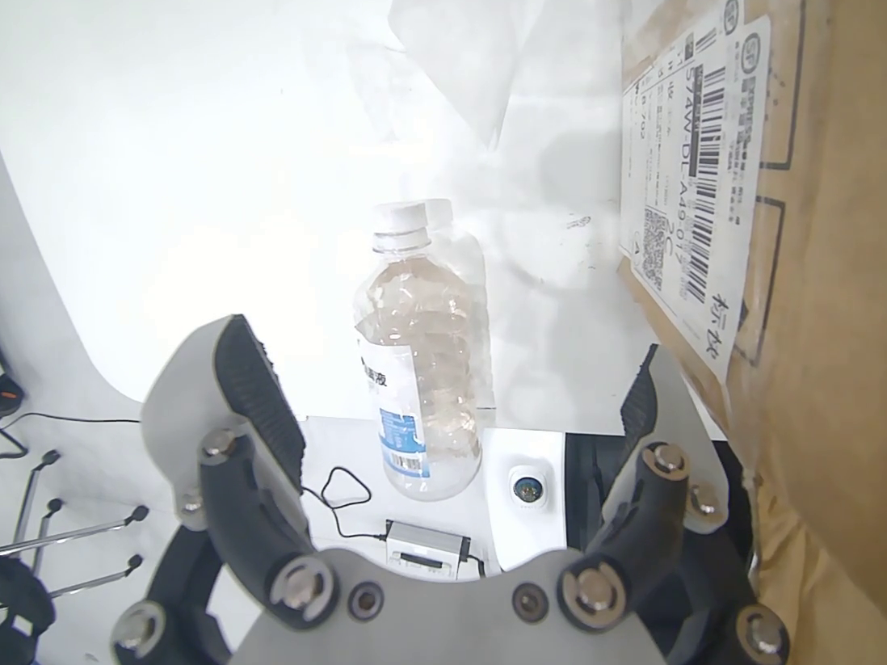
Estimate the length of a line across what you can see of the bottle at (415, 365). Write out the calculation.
True size ≈ 17.6 cm
Endpoints: (405, 204), (425, 500)
Size in the image = √((425 - 405)² + (500 - 204)²) = 297 px
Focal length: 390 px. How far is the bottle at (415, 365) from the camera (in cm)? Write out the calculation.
Depth = focal length · true size / size in the image = 390 · 17.6 / 297 = 23.1 cm
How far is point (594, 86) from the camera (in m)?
0.188
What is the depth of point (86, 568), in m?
1.795
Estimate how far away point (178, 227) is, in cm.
27.1
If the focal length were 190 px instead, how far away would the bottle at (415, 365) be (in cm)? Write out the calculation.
Depth = focal length · true size / size in the image = 190 · 17.6 / 297 = 11.3 cm
